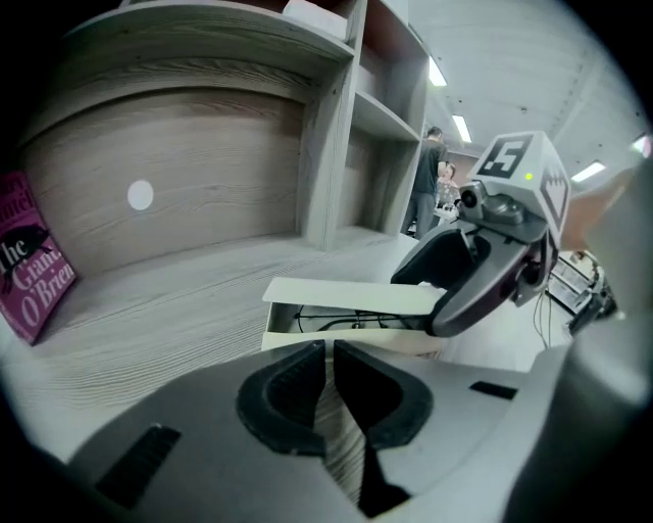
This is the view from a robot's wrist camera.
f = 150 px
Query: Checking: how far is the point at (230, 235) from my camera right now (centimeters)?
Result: 27.4 centimeters
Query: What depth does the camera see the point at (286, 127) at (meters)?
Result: 0.235 meters
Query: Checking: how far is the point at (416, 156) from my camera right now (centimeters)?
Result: 31.7 centimeters
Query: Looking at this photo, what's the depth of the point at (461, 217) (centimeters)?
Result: 13.0 centimeters
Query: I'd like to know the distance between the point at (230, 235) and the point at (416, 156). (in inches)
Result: 18.8 inches
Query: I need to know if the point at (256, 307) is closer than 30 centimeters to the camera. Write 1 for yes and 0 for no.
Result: 1
